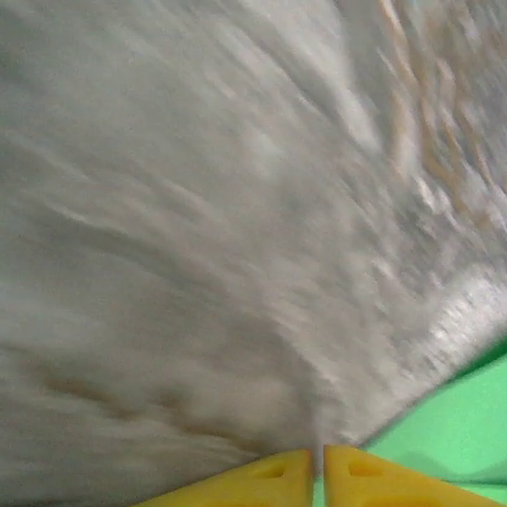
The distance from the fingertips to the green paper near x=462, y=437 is 5.4 centimetres.
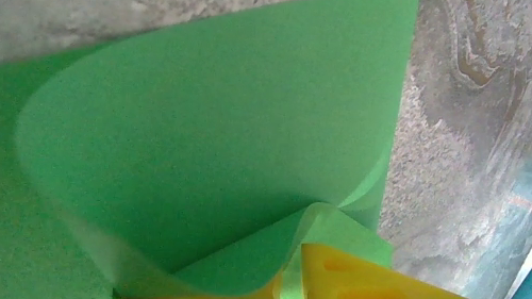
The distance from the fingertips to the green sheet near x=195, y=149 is 4.2 centimetres.
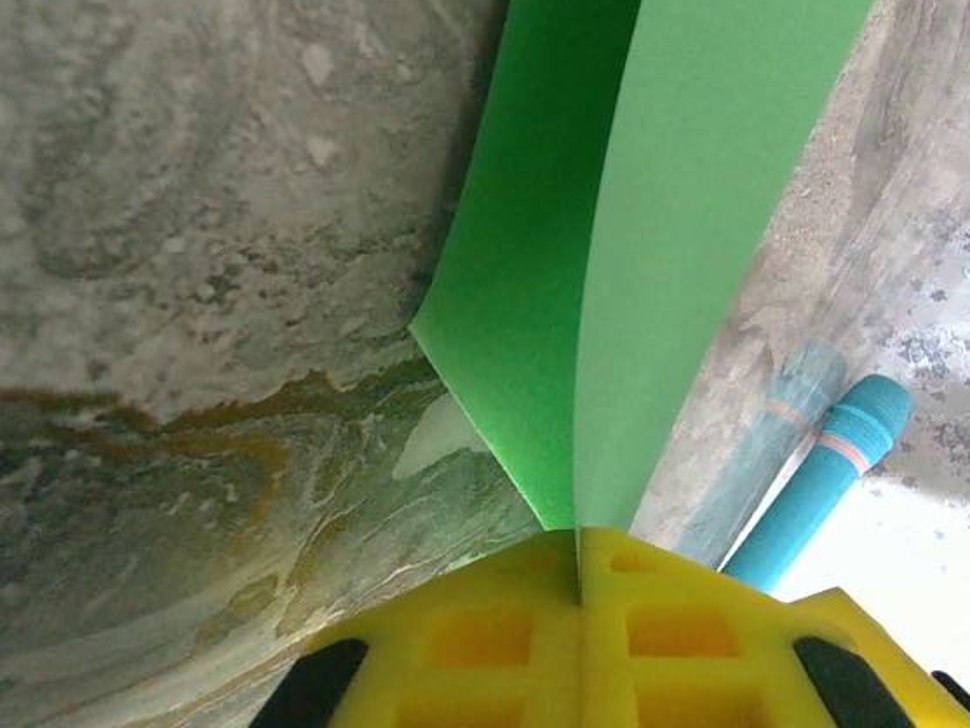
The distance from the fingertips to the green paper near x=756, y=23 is 8.0 centimetres.
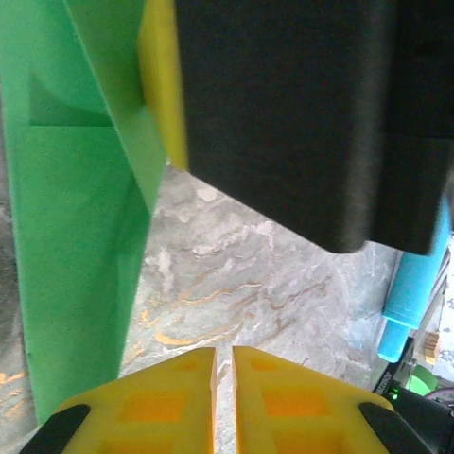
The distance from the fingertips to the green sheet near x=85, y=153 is 6.5 centimetres.
